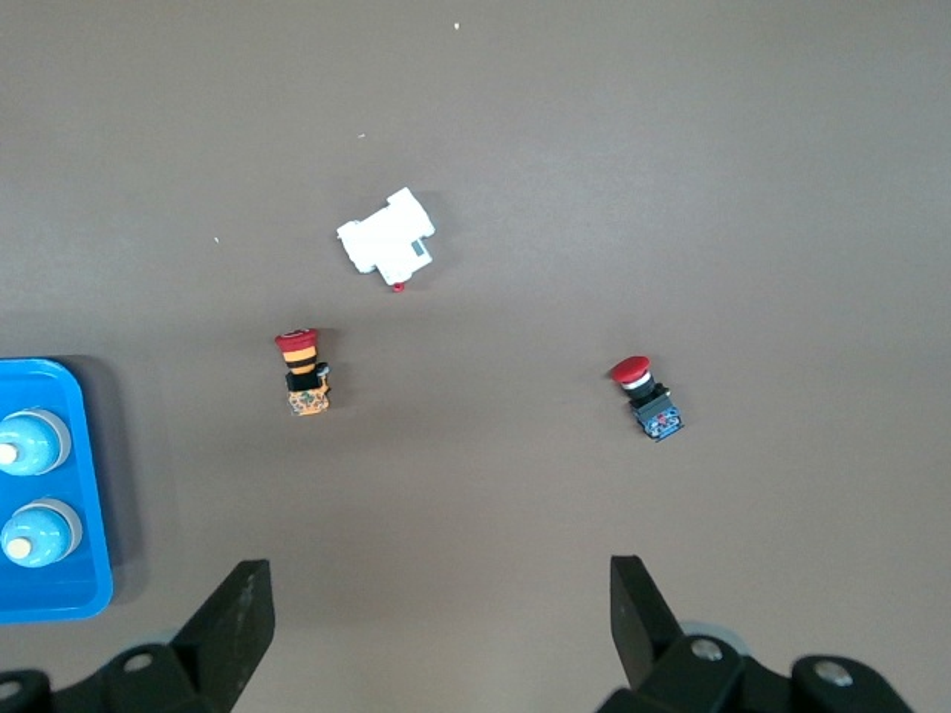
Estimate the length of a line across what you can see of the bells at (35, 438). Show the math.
Actual size: about 6.0 cm
Edge pixels: (35, 410), (35, 474)
Size in pixels = 474 - 410 = 64 px
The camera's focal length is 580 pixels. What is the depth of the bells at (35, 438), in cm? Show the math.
Depth = focal length * actual size / size in pixels = 580 * 6.0 / 64 = 54.4 cm
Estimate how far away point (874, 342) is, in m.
0.563
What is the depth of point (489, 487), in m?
0.583
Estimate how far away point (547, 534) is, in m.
0.593
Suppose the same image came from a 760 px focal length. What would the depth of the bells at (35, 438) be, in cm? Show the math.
Depth = focal length * actual size / size in pixels = 760 * 6.0 / 64 = 71.2 cm
